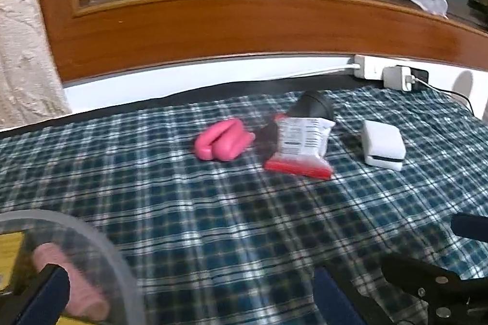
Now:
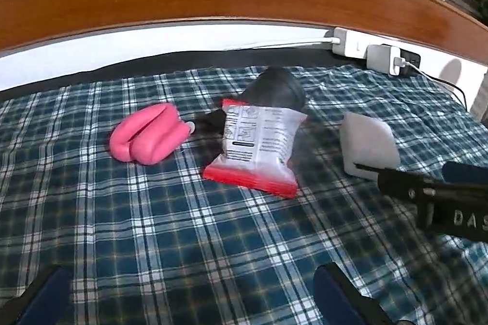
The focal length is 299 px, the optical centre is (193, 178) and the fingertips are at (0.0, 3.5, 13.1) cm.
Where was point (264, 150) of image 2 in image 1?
[307, 146]
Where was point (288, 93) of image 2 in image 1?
[321, 109]
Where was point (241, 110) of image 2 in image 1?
[289, 120]
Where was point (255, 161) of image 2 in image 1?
[301, 154]
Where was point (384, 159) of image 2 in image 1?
[395, 152]
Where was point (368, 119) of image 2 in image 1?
[383, 124]
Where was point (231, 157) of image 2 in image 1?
[285, 152]
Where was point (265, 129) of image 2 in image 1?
[307, 132]
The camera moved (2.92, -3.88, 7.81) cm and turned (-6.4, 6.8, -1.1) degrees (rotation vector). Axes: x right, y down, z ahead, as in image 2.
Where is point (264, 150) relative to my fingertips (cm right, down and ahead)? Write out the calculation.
In image 1: (307, 146)
Lens distortion: small
With the camera's turn undone = (307, 146) rotated by (6.4, -6.8, 1.1) degrees = (270, 115)
Disparity in y = 115 − 150 = -35 px
Pixels from centre = 115 − 178 = -63 px
Depth = (focal length × move down − pixels from centre × move ahead) ÷ disparity = (299 × (-3.88) − (-63) × 7.81) ÷ (-35) = (-1160.12 − (-492.03)) ÷ (-35) = -668.09 ÷ (-35) = 19.1 cm
Right of the camera ≈ 4.7 cm
Down from the camera ≈ -1.9 cm
Offset = (right, down, depth) − fingertips = (4.7, -1.9, 19.1) − (0.0, 3.5, 13.1) = (4.7, -5.4, 6.0) cm
Between the fingers? no
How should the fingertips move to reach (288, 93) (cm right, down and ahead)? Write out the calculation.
In image 1: (321, 109)
Lens distortion: too large to triangulate
Depth ≈ 22.1 cm
Right of the camera ≈ 7.5 cm
Down from the camera ≈ -6.7 cm
Offset = (right, down, depth) − fingertips = (7.5, -6.7, 22.1) − (0.0, 3.5, 13.1) = (7.5, -10.2, 9.0) cm
Between the fingers? no
